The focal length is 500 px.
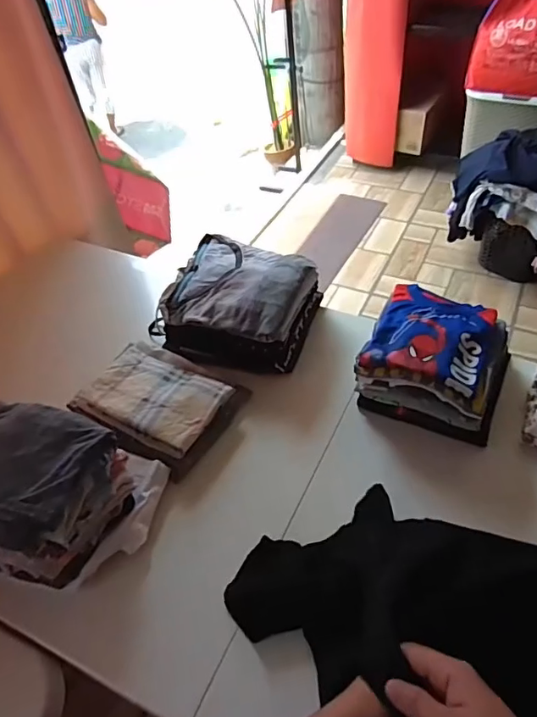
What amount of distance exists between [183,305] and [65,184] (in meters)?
0.625

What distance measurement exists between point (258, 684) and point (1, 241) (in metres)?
1.086

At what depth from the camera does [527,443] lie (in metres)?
0.776

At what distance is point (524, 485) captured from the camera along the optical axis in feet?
2.455

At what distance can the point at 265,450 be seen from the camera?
2.825 feet

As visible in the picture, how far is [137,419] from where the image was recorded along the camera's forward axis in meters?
0.821

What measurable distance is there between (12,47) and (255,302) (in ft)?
2.653

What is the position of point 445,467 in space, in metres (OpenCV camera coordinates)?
(0.292, 0.179, 0.806)

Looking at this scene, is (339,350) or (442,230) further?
(442,230)

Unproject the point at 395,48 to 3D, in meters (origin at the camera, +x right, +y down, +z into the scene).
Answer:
(0.630, -1.519, 2.439)

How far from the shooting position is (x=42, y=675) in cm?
65.8

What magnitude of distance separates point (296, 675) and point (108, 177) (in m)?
1.394

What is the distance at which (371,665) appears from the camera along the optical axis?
62.2cm

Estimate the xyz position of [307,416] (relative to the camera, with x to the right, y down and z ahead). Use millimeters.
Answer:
(74, 104, 895)

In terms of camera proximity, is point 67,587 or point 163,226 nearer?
point 67,587

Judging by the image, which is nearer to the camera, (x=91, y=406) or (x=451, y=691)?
(x=451, y=691)

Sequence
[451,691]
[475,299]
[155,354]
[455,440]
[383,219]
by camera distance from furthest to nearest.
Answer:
1. [383,219]
2. [475,299]
3. [155,354]
4. [455,440]
5. [451,691]

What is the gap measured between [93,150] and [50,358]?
572mm

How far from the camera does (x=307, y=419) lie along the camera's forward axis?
35.11 inches

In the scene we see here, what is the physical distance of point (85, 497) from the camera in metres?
0.671

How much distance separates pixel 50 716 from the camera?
0.640 metres

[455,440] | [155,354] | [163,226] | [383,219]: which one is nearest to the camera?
[455,440]

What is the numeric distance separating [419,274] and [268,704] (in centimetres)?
198.2
